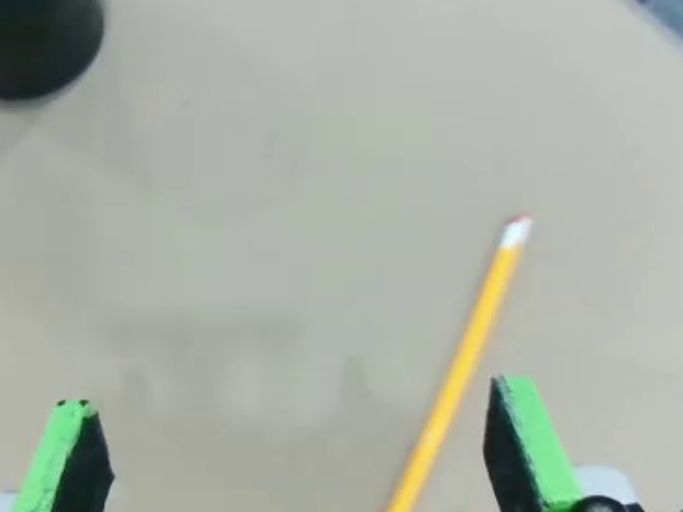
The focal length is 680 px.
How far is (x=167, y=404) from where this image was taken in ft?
0.918

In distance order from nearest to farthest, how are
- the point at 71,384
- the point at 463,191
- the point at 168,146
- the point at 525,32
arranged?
the point at 71,384 → the point at 168,146 → the point at 463,191 → the point at 525,32

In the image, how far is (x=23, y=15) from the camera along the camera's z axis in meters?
0.219

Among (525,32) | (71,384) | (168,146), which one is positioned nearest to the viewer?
(71,384)

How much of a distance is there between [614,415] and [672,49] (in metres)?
0.227

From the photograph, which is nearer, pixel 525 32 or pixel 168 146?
pixel 168 146

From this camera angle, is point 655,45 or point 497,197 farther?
point 655,45

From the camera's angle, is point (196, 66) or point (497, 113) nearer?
point (196, 66)

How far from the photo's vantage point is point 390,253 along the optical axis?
31.4 centimetres

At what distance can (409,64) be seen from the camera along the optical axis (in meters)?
0.331

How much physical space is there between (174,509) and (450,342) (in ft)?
0.481

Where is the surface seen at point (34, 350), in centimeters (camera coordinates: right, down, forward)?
(-13.2, 4.1, 26.9)

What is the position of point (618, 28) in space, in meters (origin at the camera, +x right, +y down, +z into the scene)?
(0.169, -0.135, 0.370)

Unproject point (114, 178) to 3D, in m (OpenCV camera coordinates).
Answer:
(-0.101, -0.035, 0.289)

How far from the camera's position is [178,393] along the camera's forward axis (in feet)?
0.924

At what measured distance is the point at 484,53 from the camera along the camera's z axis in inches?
13.50

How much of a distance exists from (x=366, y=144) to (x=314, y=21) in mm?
68

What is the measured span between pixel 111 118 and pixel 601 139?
0.257 m

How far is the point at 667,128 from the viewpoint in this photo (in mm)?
367

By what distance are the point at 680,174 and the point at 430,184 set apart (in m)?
0.163

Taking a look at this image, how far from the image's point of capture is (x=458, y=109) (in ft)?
1.095

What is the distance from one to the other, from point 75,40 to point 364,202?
15.0 centimetres

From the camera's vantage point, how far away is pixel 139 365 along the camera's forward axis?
279 mm
